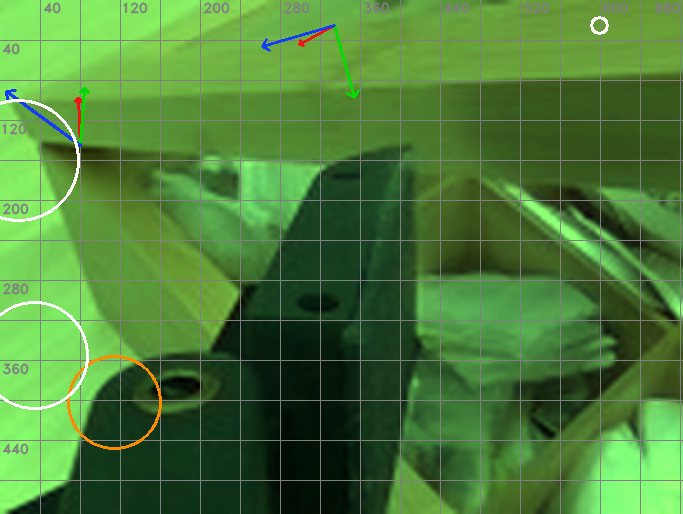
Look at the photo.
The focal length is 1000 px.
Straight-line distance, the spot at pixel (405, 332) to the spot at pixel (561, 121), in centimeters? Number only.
2.5
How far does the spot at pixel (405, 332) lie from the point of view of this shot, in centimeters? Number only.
9.8
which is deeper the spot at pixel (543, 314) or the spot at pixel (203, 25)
spot at pixel (203, 25)
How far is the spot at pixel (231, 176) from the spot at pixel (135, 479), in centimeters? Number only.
20.2
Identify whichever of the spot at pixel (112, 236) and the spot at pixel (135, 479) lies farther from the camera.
spot at pixel (112, 236)
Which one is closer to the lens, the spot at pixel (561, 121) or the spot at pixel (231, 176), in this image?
spot at pixel (561, 121)
